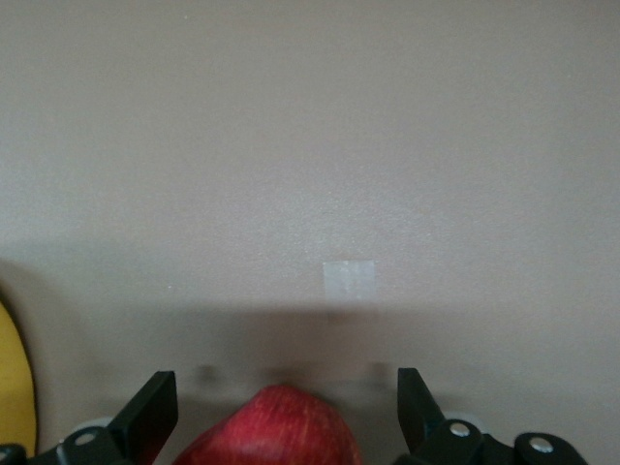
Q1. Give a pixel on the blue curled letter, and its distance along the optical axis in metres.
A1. Blue curled letter not found

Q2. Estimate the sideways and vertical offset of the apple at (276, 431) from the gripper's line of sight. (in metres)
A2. left 0.002 and down 0.003

